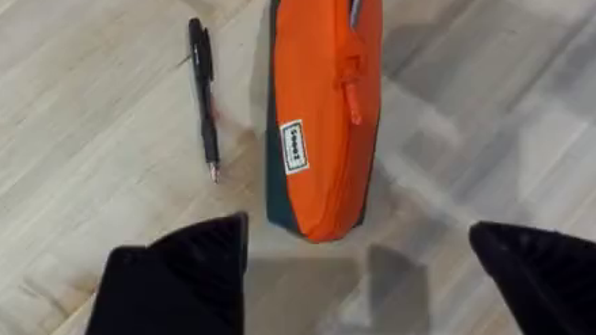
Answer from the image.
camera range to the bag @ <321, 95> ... 33.3 centimeters
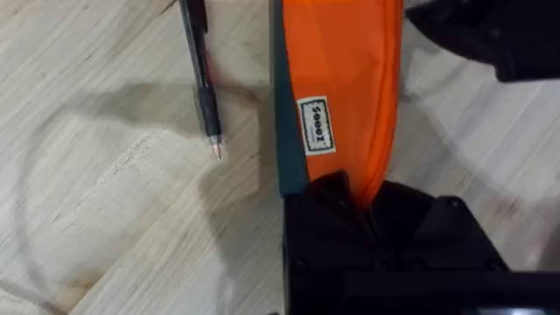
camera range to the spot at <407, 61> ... 27.1 centimeters
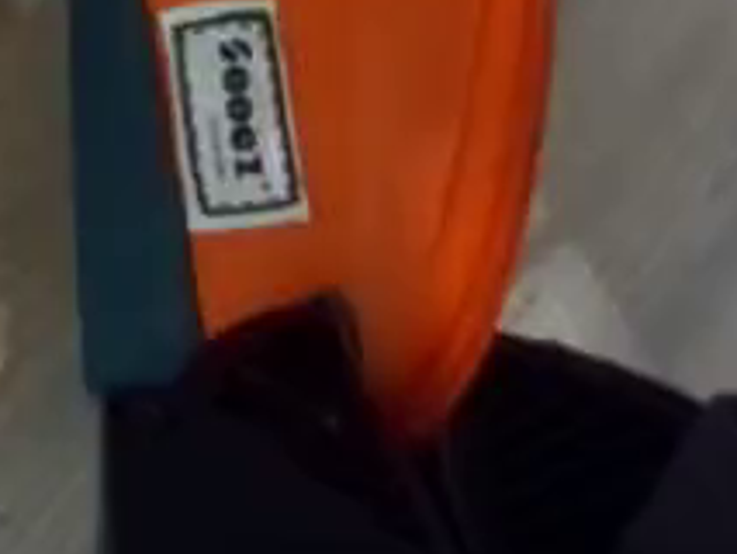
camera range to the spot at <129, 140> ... 21.7 centimeters
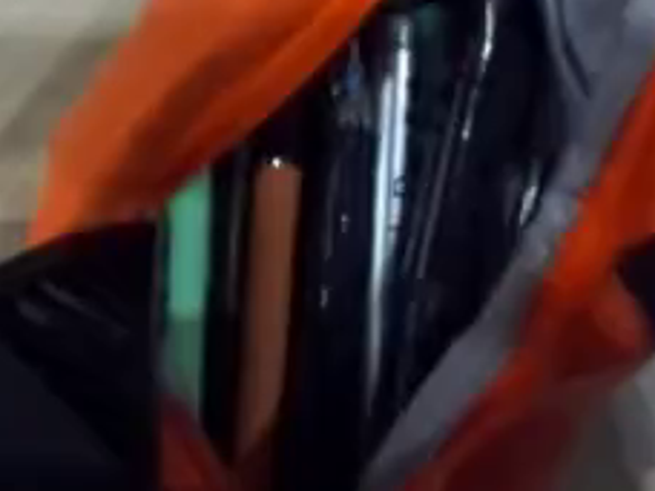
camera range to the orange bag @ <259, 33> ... 19.5 centimeters
